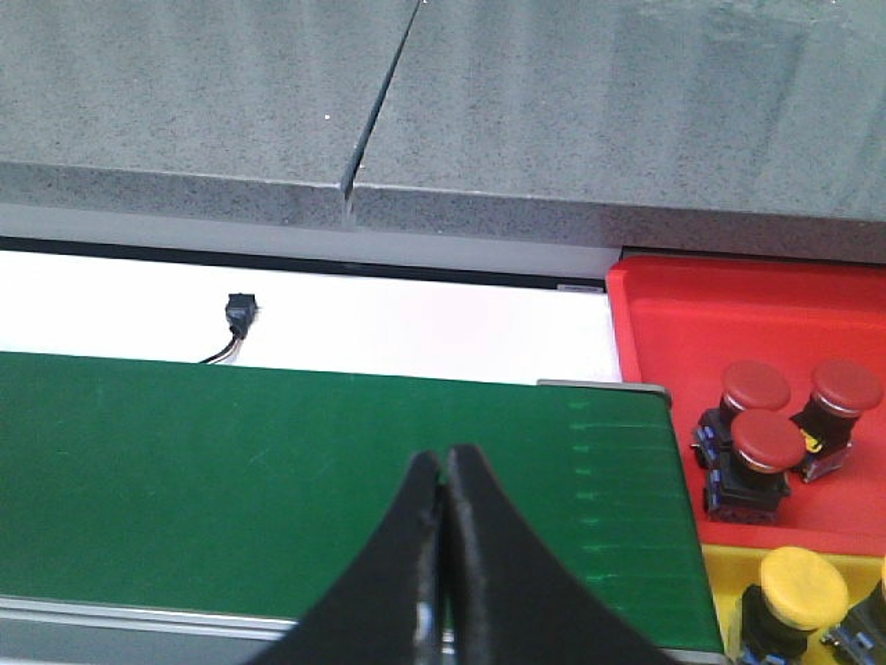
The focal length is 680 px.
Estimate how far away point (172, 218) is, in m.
0.568
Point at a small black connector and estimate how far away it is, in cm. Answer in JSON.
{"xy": [241, 308], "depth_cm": 53.5}
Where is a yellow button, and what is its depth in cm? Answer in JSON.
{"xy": [805, 589], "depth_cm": 30.8}
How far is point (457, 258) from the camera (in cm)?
57.5
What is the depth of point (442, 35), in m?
0.752
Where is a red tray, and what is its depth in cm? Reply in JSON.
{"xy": [690, 317], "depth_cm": 55.3}
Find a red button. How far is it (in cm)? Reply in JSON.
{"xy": [770, 444], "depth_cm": 36.5}
